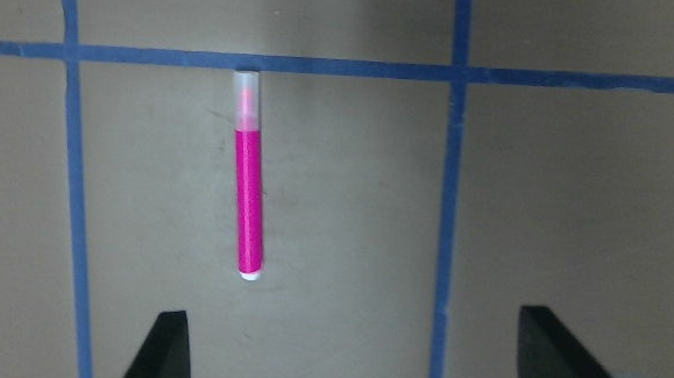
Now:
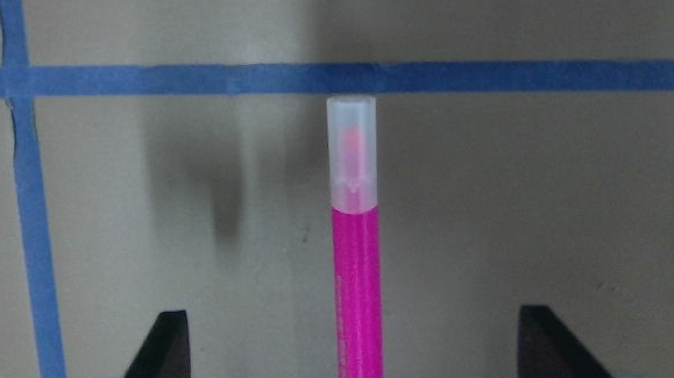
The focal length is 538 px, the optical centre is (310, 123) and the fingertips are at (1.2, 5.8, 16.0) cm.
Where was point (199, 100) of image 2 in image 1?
[167, 69]
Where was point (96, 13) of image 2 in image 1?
[117, 16]
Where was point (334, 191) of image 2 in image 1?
[235, 120]
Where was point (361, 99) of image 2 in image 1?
[251, 72]
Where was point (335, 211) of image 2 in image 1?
[237, 131]
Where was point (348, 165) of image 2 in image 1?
[243, 106]
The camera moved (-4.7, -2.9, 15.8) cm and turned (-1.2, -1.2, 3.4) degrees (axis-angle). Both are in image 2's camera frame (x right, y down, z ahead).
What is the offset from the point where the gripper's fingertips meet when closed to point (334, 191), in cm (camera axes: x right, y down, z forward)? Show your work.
Same point in image 1: (235, 120)
Lens distortion: small
Without the rotation = (235, 120) rotated by (1.2, 1.2, -3.4) degrees = (246, 113)
Shift in x = 246 - 334 = -88 px
Pixels from centre = 246 - 310 = -64 px
Depth = (focal length * move right - pixels from centre * move ahead) / shift = (538 * (-4.7) - (-64) * 15.8) / (-88) = (-2528.6 - (-1011.2)) / (-88) = -1517.4 / (-88) = 17.2 cm
Right of the camera = (x - centre x) * depth / focal length = (334 - 310) * 17.2 / 538 = 0.8 cm
Down from the camera = (y - centre y) * depth / focal length = (191 - 123) * 17.2 / 538 = 2.2 cm
Offset = (right, down, depth) - fingertips = (0.8, 2.2, 17.2) - (1.2, 5.8, 16.0) = (-0.4, -3.6, 1.2) cm
Would the fingertips close on that exact spot? no
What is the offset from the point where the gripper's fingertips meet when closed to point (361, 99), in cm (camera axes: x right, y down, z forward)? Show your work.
Same point in image 1: (251, 72)
Lens distortion: small
Without the rotation = (251, 72) rotated by (1.2, 1.2, -3.4) degrees = (259, 64)
Shift in x = 259 - 361 = -102 px
Pixels from centre = 259 - 310 = -51 px
Depth = (focal length * move right - pixels from centre * move ahead) / shift = (538 * (-4.7) - (-51) * 15.8) / (-102) = (-2528.6 - (-805.8)) / (-102) = -1722.8 / (-102) = 16.9 cm
Right of the camera = (x - centre x) * depth / focal length = (361 - 310) * 16.9 / 538 = 1.6 cm
Down from the camera = (y - centre y) * depth / focal length = (99 - 123) * 16.9 / 538 = -0.8 cm
Offset = (right, down, depth) - fingertips = (1.6, -0.8, 16.9) - (1.2, 5.8, 16.0) = (0.4, -6.6, 0.9) cm
Would the fingertips close on that exact spot? no
